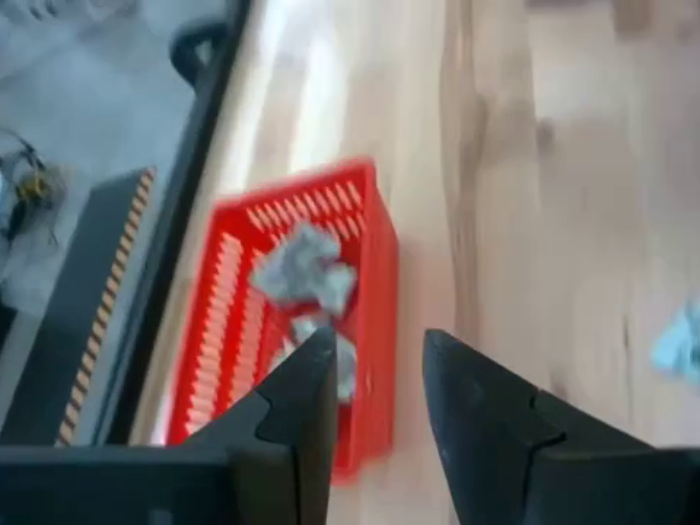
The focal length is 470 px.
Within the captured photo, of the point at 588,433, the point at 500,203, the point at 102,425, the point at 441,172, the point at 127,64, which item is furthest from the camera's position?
the point at 127,64

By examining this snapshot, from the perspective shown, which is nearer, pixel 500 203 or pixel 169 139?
pixel 500 203

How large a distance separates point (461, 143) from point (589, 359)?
14.5 centimetres

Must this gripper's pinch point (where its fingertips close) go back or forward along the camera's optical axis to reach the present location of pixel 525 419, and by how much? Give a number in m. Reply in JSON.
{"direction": "back", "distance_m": 0.044}

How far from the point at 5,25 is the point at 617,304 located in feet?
19.470

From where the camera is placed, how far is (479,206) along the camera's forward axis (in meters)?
0.264

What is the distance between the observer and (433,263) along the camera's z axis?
26.3cm

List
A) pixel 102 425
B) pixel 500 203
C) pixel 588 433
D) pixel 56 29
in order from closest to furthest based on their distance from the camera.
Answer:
1. pixel 588 433
2. pixel 500 203
3. pixel 102 425
4. pixel 56 29

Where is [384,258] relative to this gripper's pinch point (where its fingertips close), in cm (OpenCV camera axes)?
(1.0, -2.2, 13.8)

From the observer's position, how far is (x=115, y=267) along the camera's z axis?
6.305ft

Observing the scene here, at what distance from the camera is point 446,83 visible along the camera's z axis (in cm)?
31.3

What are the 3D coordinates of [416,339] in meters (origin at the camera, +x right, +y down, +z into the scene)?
(0.035, 0.040, 0.249)

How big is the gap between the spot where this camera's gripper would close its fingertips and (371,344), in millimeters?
103

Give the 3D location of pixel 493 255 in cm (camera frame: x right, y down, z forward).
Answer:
(7.5, -0.3, 24.8)

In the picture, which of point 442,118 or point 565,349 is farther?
point 442,118

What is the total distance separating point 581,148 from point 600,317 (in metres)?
0.092

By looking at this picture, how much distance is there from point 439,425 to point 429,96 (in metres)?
0.268

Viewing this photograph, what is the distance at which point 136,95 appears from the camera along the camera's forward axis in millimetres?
2549

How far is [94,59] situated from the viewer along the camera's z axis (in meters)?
3.077

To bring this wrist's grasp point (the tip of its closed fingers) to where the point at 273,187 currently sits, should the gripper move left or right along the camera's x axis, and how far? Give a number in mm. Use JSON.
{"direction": "left", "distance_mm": 51}

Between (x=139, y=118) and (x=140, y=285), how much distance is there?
2.379 meters

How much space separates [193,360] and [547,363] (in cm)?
17.9

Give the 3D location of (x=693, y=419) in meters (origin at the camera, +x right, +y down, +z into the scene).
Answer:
(0.130, 0.060, 0.181)

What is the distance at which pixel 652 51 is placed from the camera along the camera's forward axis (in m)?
0.251

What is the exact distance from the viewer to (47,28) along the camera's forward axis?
3.817 metres

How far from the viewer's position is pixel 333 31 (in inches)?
15.74

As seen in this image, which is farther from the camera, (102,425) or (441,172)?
(102,425)
